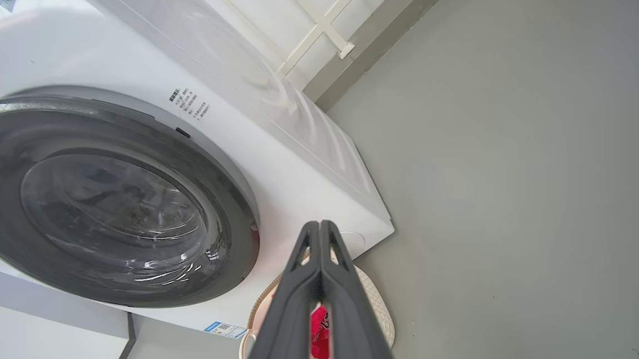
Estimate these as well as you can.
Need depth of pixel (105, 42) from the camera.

~12.7 inches

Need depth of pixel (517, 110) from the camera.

~22.6 inches

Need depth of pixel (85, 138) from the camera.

~13.9 inches

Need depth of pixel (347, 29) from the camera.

~51.5 inches

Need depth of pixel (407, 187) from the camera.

~26.5 inches

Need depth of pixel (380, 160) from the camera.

~31.6 inches

